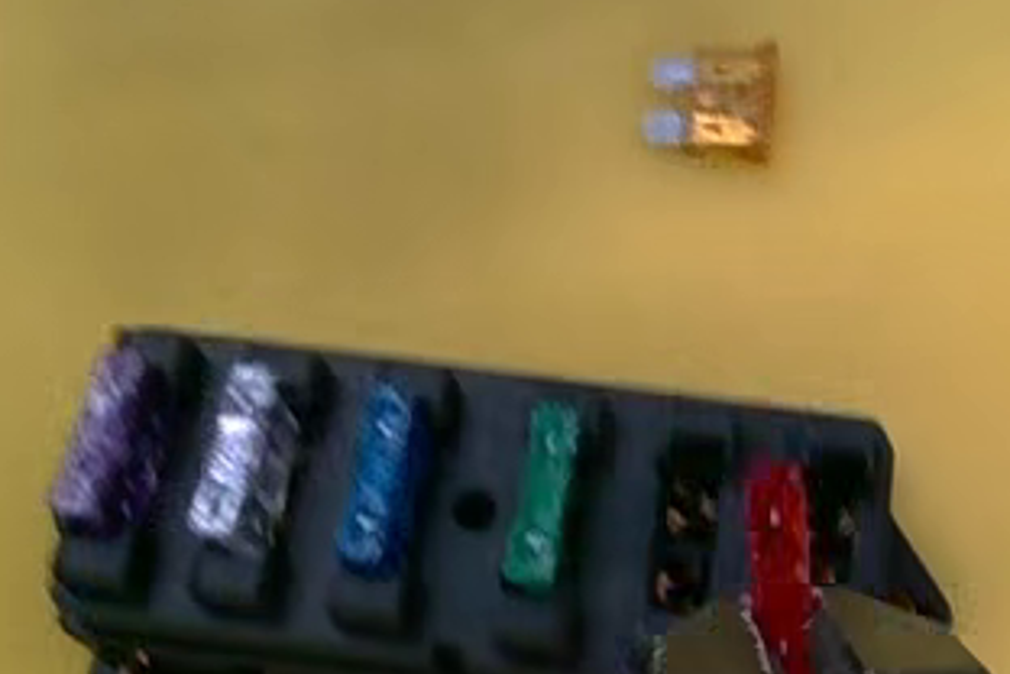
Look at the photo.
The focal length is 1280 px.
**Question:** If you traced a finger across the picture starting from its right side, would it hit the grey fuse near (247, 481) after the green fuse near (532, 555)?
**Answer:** yes

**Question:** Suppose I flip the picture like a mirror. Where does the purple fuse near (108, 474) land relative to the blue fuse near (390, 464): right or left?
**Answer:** right

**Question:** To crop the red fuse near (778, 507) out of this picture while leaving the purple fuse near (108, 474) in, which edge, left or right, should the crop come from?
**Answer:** right

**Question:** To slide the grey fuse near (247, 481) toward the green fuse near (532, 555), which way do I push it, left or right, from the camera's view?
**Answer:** right

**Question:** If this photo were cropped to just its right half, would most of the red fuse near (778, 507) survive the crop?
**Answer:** yes

